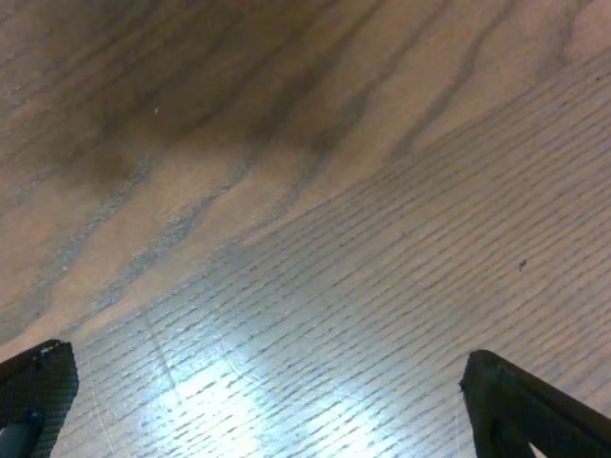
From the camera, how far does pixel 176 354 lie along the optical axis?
16.2 centimetres

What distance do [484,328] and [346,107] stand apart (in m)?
0.108

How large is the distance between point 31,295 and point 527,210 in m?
0.200

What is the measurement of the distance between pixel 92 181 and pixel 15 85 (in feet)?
0.141

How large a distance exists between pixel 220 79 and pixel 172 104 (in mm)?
20

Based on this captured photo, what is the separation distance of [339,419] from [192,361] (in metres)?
0.067

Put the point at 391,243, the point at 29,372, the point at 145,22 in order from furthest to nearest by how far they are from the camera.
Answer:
the point at 391,243 > the point at 145,22 > the point at 29,372

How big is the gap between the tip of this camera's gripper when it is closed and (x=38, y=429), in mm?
48

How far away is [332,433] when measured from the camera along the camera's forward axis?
0.582 ft

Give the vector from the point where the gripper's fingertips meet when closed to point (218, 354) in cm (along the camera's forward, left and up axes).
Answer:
(7.0, 2.6, -1.6)

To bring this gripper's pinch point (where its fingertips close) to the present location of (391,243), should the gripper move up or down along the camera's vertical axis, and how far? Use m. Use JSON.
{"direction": "up", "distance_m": 0.029}

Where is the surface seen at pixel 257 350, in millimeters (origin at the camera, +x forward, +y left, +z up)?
(167, 20, -49)

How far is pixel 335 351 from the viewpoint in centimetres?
17.2

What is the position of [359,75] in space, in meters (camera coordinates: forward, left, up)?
(0.157, -0.020, 0.057)

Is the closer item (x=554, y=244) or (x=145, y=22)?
(x=145, y=22)

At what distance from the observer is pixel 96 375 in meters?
0.159

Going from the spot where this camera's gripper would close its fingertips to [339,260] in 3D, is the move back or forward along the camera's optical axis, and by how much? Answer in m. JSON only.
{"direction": "forward", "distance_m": 0.072}

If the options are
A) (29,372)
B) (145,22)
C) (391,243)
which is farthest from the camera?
(391,243)

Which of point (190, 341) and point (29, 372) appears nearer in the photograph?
point (29, 372)

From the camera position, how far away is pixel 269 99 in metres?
0.153

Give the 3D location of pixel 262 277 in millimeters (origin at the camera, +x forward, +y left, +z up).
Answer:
(163, 17, -19)

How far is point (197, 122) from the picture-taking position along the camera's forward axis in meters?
0.150

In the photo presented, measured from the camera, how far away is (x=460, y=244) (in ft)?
0.567

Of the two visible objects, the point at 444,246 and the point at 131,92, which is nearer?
the point at 131,92

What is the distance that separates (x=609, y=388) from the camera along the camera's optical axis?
7.62 inches

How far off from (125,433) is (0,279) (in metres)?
0.080

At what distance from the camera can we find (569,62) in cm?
16.8
